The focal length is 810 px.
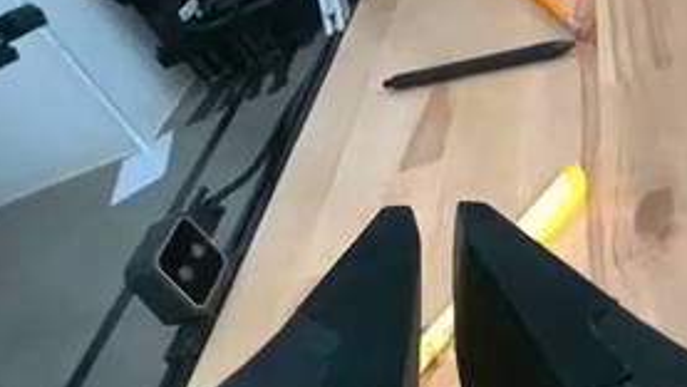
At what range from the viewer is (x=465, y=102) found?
1.642 ft

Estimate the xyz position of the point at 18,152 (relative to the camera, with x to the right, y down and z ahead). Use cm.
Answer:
(-144.6, -18.7, 359.8)

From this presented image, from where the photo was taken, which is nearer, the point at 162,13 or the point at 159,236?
the point at 159,236

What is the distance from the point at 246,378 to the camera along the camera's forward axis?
64 millimetres

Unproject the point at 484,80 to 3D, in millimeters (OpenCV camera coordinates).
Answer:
(91, -72, 508)

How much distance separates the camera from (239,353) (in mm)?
438

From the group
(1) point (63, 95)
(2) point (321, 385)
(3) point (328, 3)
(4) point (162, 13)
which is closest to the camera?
(2) point (321, 385)

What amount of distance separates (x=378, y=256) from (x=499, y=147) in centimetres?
36.9

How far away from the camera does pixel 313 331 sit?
0.233ft

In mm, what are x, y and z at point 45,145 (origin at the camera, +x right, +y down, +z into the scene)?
(-1307, -218, 3550)

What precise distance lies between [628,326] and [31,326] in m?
3.021

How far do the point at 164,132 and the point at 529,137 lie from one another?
10.748 feet

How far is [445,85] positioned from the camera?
0.534 m

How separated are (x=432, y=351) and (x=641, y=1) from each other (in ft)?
0.862

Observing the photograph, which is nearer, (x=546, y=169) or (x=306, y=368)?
(x=306, y=368)

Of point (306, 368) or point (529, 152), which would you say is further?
point (529, 152)

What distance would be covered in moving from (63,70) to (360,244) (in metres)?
3.430

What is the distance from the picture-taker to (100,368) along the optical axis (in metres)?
2.438

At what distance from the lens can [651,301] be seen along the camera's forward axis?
0.315 meters

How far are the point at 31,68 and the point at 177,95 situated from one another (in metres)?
0.651

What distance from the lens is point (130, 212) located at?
123.37 inches

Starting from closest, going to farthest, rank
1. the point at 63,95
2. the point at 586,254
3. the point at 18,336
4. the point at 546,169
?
the point at 586,254
the point at 546,169
the point at 18,336
the point at 63,95

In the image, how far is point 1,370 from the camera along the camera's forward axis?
2.712 meters
